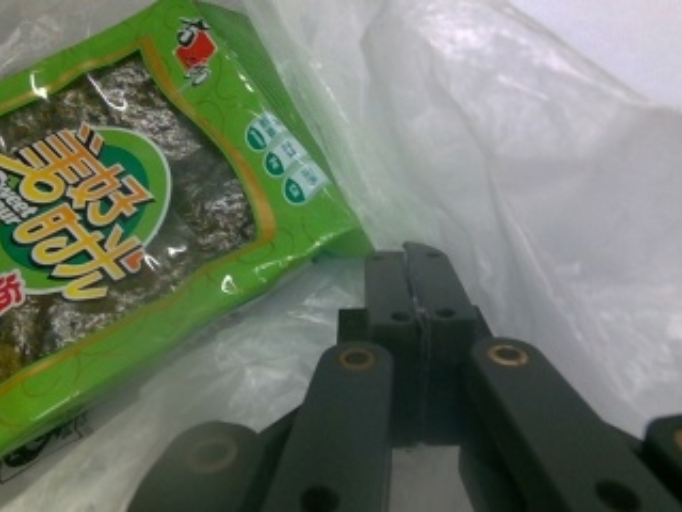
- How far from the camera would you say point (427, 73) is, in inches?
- 5.6 in
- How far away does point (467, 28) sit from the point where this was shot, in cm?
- 15.4 cm
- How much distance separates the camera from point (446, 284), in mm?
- 84 mm
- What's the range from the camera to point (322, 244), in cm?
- 9.6 cm
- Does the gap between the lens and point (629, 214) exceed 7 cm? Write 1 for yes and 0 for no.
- 1
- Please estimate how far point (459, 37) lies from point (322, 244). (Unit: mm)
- 97 mm
